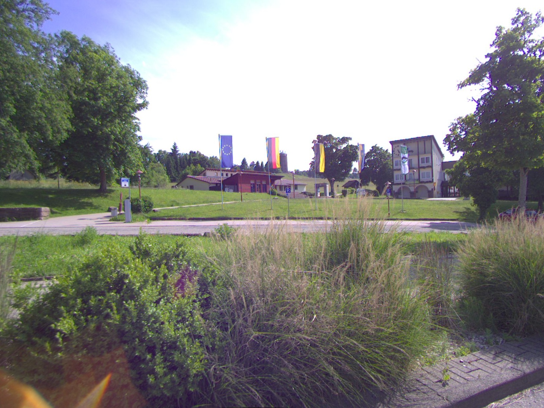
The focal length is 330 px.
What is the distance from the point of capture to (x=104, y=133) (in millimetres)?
30805

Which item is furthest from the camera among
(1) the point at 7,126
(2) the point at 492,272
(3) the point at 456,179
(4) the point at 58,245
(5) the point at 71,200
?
(3) the point at 456,179

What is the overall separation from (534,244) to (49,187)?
37945 millimetres

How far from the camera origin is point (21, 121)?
77.7ft

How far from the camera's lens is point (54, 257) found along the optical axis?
6.87 m

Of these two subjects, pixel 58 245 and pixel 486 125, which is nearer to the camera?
pixel 58 245

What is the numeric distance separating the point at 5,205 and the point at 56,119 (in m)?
6.91

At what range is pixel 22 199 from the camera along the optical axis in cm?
2632

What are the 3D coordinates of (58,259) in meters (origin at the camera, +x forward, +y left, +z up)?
(6.81, 4.47, -1.12)

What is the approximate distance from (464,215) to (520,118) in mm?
24440

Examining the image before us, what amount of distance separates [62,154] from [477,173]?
38.9m

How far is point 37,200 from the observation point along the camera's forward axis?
2783 cm

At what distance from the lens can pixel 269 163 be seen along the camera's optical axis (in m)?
34.1

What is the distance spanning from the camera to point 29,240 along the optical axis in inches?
307

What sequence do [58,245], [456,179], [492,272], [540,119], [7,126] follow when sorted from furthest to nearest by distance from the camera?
[456,179]
[7,126]
[540,119]
[58,245]
[492,272]

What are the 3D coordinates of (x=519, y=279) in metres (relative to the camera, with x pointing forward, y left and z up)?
(3.89, -2.77, -0.82)

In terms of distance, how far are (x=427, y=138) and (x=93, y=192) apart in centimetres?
6450

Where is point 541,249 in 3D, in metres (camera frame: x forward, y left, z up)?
(4.01, -3.09, -0.50)

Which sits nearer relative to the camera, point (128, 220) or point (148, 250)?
point (148, 250)

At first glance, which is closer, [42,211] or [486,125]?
[486,125]

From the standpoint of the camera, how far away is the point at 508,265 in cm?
408

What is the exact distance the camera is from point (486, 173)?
104 feet

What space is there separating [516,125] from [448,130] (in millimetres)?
3374
